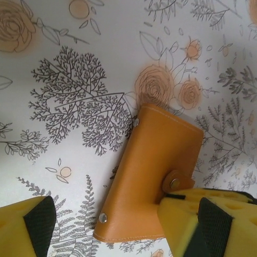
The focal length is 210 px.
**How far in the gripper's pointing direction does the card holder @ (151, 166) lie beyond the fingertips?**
0.062 m.

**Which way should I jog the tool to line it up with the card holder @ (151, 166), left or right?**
Right.

